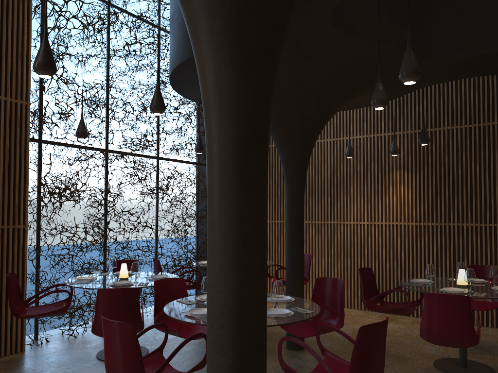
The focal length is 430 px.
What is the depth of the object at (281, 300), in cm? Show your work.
Edge pixels: (267, 299), (294, 299)
Physical span ~ 31.8 cm
Span in pixels = 294 - 267 = 27 px
Distance from the camera = focal length * physical span / span in pixels = 430 * 31.8 / 27 = 506.4 cm
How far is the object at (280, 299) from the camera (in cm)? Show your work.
Edge pixels: (267, 299), (293, 298)
Physical span ~ 30.7 cm
Span in pixels = sqrt((293 - 267)**2 + (299 - 298)**2) = 26 px
Distance from the camera = focal length * physical span / span in pixels = 430 * 30.7 / 26 = 507.7 cm
